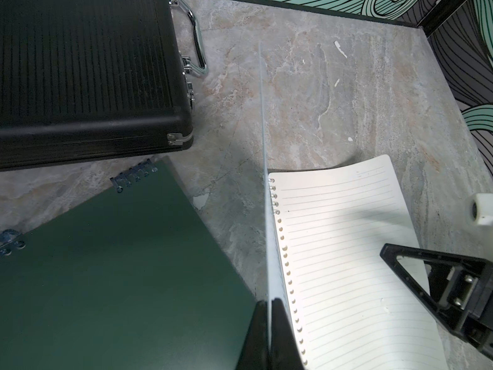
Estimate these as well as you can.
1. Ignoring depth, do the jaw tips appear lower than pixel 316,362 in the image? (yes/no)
No.
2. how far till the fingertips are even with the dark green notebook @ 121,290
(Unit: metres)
The dark green notebook @ 121,290 is 0.072 metres ahead.
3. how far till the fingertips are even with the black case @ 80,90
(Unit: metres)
The black case @ 80,90 is 0.138 metres ahead.
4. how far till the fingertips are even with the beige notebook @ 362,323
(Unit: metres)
The beige notebook @ 362,323 is 0.095 metres ahead.
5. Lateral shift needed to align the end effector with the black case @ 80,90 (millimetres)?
Close to 167 millimetres to the left.
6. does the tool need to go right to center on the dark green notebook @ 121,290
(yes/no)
No
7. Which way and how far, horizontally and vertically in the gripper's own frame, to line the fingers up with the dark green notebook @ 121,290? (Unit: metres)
Go 0.139 metres to the left and 0.083 metres down.
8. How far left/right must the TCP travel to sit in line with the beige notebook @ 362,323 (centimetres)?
11.2 centimetres to the right, approximately.
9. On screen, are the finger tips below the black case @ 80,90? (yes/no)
Yes.
